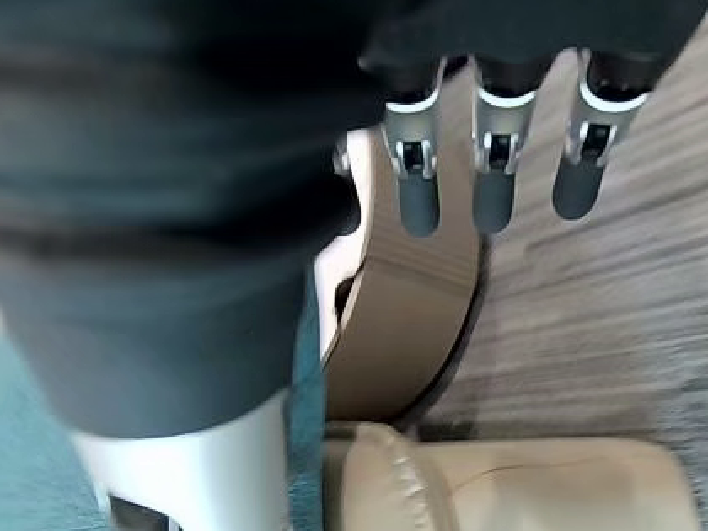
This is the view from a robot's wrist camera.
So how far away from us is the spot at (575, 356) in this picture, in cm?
67.1 cm
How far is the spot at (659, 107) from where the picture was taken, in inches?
26.6 in
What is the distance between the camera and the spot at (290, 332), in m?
0.068 m
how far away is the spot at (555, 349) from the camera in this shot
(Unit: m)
0.696 m
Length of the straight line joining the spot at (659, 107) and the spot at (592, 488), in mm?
506 mm
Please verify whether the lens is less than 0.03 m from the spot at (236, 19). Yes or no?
no
